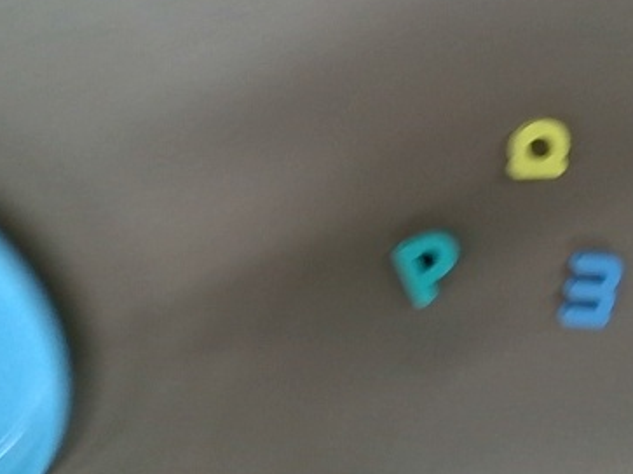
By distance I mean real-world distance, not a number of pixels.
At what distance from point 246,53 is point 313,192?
0.211 ft

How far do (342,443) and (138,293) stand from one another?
0.127 metres

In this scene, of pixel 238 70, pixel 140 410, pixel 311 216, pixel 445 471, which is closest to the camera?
pixel 238 70

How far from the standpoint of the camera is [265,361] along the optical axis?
32.5 cm

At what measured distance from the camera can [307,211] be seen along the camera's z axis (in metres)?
0.303

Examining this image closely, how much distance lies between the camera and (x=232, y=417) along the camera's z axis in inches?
13.12

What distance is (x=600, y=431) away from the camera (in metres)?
0.349

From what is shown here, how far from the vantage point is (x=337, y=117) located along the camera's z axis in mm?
291

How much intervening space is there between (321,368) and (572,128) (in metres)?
0.163

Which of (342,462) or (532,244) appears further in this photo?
(342,462)

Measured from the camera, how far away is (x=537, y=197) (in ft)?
1.006

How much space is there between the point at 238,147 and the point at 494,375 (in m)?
0.169

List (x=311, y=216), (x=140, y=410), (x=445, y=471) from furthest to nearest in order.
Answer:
(x=445, y=471)
(x=140, y=410)
(x=311, y=216)

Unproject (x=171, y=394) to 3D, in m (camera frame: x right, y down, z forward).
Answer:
(-0.069, 0.076, 0.327)

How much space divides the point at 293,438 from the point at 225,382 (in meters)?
0.046

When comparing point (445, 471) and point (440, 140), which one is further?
point (445, 471)

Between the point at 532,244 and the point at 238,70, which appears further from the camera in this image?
the point at 532,244

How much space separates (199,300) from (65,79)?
0.108 m

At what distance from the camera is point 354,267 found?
31.3cm

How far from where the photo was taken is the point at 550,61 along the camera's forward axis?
0.287 m

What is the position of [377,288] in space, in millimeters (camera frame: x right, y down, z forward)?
(29, 24, 316)

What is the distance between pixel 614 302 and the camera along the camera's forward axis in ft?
1.068

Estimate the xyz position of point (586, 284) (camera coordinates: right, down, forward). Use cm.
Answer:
(13.1, 2.3, 31.7)
